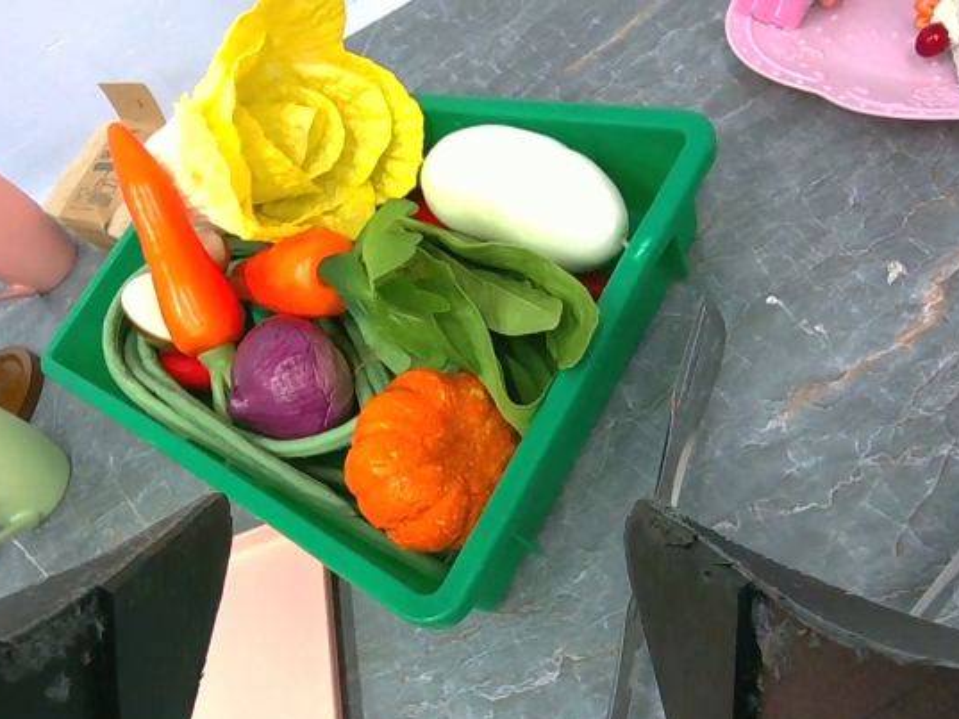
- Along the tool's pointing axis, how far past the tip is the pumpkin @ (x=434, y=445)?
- 9.2 cm
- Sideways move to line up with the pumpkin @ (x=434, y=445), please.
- 0.3 cm right
